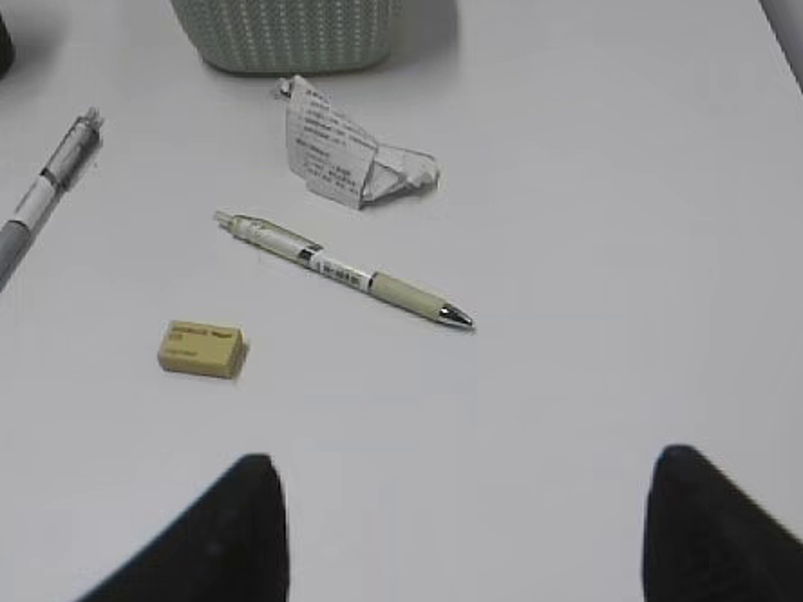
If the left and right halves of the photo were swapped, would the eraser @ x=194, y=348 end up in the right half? yes
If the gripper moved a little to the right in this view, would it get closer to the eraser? no
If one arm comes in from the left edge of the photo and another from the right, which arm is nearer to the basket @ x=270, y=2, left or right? left
